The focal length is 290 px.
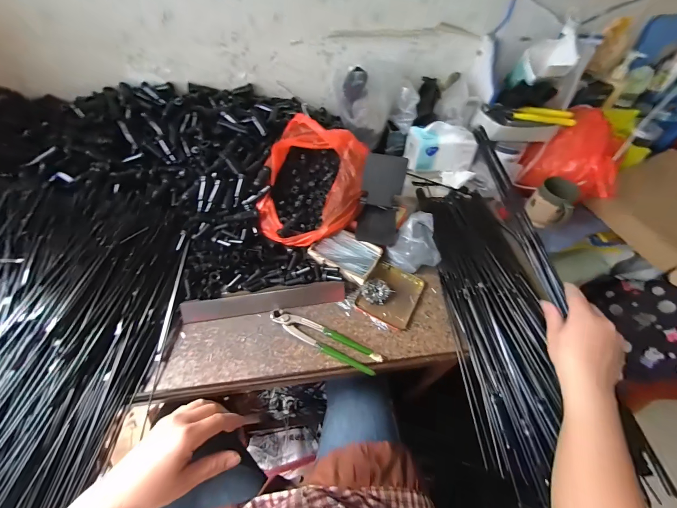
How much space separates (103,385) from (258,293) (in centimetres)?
25.3

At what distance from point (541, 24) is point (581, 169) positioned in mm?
356

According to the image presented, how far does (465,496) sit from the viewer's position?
73.4 centimetres

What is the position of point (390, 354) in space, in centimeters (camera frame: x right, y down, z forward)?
(8.8, 17.2, 49.7)

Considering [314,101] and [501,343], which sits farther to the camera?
[314,101]

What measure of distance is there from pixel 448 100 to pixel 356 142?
0.307 metres

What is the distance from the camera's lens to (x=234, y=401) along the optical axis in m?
1.033

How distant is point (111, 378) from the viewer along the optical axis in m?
0.426

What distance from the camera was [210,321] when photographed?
511 millimetres

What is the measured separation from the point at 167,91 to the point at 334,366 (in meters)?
0.726

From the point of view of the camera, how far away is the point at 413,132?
72.6 cm

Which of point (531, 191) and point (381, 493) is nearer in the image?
point (381, 493)

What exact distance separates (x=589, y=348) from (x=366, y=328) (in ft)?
1.001

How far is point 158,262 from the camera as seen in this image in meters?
0.513

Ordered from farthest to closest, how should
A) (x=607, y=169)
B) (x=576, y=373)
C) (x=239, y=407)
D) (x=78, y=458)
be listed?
(x=239, y=407) > (x=607, y=169) > (x=78, y=458) > (x=576, y=373)

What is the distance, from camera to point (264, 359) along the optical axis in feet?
1.556

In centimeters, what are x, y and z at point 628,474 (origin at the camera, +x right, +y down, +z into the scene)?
(28.6, 21.8, 28.8)

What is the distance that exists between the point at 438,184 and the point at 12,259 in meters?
0.841

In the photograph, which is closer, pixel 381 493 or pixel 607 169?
pixel 381 493

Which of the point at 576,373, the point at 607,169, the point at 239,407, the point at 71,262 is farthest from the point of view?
the point at 239,407

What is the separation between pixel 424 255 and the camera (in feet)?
1.872

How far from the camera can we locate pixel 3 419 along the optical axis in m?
0.370

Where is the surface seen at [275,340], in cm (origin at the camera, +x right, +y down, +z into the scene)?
(-10.9, 14.8, 49.7)
